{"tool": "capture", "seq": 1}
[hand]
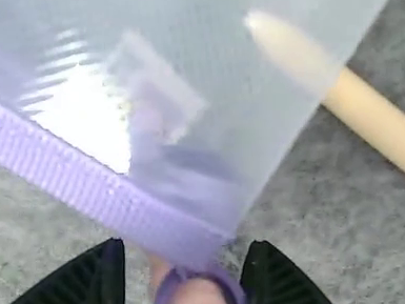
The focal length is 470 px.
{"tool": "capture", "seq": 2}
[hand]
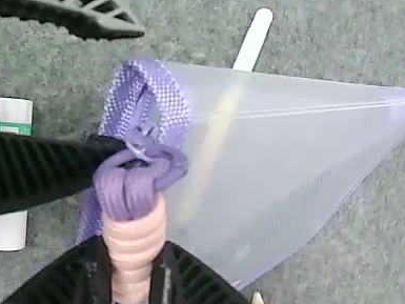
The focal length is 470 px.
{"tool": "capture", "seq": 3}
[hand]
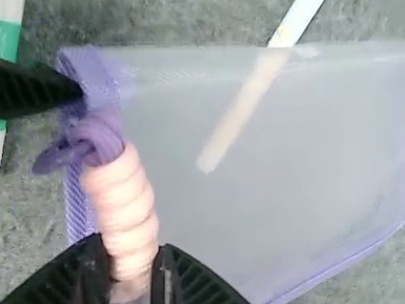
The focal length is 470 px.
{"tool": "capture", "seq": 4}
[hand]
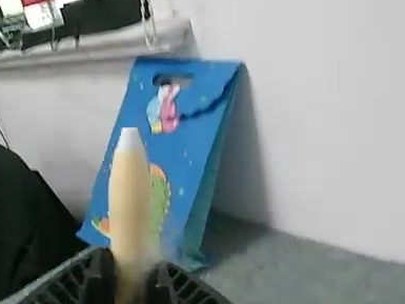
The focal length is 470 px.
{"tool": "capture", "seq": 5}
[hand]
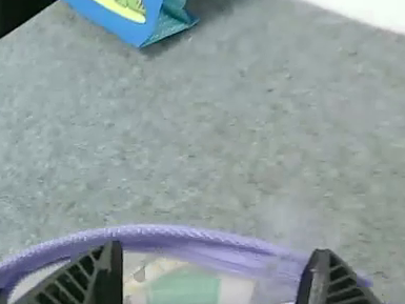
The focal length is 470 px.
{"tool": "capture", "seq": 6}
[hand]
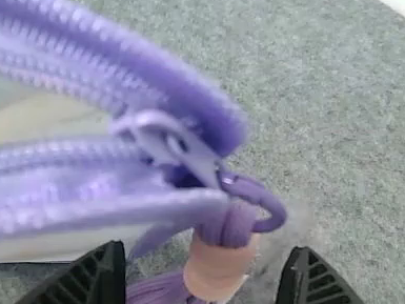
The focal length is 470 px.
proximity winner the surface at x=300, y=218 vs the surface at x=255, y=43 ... the surface at x=300, y=218
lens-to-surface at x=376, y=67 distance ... 0.351 meters
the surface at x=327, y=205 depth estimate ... 0.283 meters
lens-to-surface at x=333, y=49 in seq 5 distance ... 0.460 meters
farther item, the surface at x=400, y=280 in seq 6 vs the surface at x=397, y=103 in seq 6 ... the surface at x=397, y=103 in seq 6
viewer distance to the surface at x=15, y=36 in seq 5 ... 0.549 meters
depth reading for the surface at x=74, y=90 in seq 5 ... 0.476 meters
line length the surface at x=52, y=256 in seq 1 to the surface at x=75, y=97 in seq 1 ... 0.056 meters
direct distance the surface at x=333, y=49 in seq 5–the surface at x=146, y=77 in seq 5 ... 0.179 meters
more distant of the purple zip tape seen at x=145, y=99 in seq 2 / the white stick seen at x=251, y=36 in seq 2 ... the white stick
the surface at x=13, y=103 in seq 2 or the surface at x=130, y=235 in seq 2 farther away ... the surface at x=13, y=103 in seq 2
